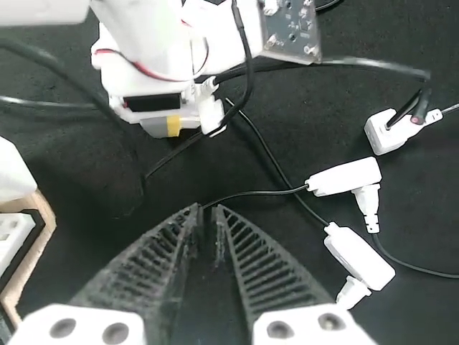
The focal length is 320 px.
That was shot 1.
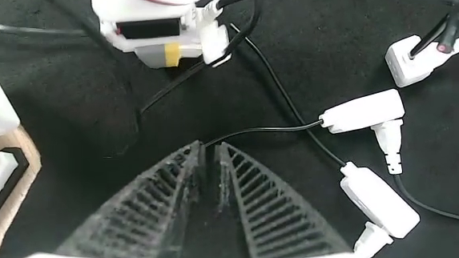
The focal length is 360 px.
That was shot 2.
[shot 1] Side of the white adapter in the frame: right.
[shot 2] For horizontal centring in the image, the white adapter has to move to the left.
